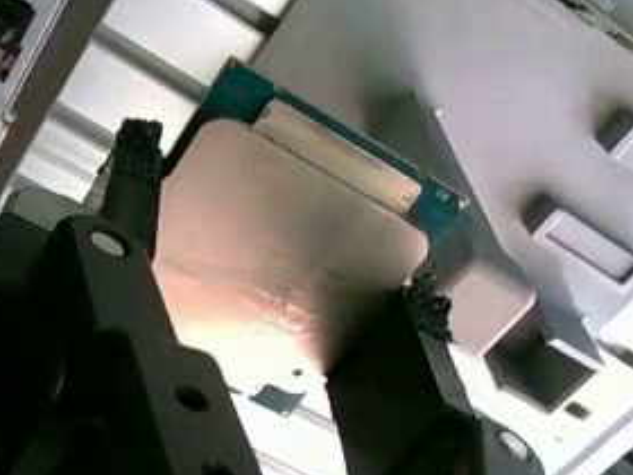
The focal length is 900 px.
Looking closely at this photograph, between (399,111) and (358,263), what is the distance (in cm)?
25.5

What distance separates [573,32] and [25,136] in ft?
0.743

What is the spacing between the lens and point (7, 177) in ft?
1.232

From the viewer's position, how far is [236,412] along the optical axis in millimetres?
86

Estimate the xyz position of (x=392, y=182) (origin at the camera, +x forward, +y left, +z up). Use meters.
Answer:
(0.146, -0.012, 0.009)

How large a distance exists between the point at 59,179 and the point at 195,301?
276 millimetres

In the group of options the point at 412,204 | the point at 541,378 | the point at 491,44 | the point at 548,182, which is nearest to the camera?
the point at 412,204

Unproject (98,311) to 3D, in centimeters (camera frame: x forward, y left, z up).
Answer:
(9.3, 2.3, -0.8)

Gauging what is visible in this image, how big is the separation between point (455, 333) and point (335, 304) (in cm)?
13.7

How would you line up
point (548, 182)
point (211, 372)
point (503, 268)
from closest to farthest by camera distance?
point (211, 372) → point (503, 268) → point (548, 182)

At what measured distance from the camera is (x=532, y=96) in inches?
15.58

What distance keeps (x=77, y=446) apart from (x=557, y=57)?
33.9 centimetres

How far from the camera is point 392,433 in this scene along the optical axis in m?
0.135

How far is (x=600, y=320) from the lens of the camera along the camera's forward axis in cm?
45.8

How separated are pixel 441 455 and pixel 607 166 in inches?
12.38

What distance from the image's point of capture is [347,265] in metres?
0.145

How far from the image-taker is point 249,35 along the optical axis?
0.377m

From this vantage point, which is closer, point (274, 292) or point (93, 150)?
point (274, 292)

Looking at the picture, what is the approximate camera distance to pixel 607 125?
0.405 metres

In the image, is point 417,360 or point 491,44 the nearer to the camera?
point 417,360

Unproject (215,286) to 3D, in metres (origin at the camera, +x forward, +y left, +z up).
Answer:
(0.144, 0.016, -0.008)

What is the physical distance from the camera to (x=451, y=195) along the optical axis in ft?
0.503
